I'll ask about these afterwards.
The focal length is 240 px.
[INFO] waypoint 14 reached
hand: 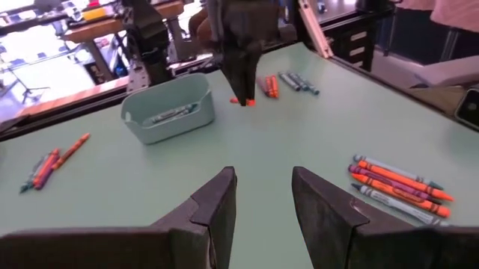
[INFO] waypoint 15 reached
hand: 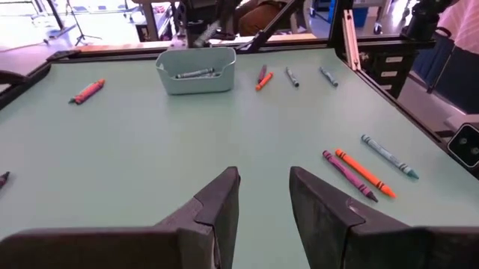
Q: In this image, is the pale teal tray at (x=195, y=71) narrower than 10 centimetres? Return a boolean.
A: false
